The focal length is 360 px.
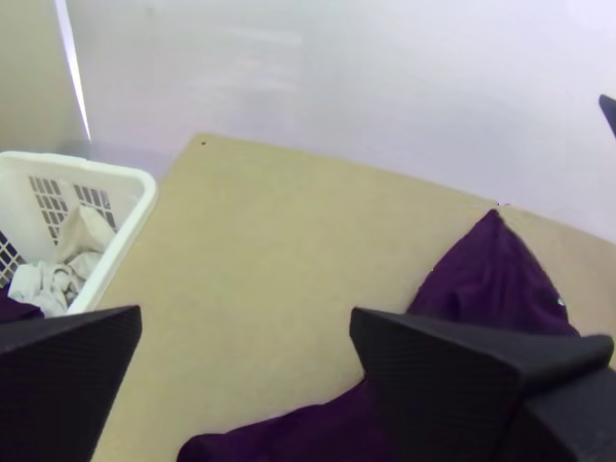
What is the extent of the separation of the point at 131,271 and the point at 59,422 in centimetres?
34.4

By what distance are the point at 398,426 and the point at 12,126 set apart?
1.236 metres

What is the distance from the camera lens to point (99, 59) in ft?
1.951

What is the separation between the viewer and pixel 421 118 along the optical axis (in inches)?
23.18

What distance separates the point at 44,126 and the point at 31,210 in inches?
16.12

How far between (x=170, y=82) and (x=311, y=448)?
659 millimetres

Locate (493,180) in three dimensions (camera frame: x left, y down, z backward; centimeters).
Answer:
(-37.8, -9.8, -64.1)

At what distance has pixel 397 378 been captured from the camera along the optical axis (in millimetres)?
84

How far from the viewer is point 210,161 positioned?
509 millimetres

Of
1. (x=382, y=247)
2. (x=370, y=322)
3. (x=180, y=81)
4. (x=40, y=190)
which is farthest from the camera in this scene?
(x=180, y=81)

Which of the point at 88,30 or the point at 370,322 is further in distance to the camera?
the point at 88,30

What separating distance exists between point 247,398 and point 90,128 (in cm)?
78.1

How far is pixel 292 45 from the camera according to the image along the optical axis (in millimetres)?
535

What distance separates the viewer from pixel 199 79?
606 mm

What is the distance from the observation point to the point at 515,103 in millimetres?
523

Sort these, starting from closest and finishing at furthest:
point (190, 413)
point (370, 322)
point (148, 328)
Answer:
point (370, 322) < point (190, 413) < point (148, 328)

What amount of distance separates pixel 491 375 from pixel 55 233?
74.0 cm

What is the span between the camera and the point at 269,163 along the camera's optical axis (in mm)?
520

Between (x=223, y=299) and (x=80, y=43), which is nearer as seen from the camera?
(x=223, y=299)

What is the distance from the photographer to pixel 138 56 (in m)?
0.584

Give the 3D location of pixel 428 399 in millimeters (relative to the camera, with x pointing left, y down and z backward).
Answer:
(-29, 38, -71)

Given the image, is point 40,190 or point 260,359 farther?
point 40,190

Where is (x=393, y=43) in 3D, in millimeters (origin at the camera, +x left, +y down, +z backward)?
(-149, -296, -503)
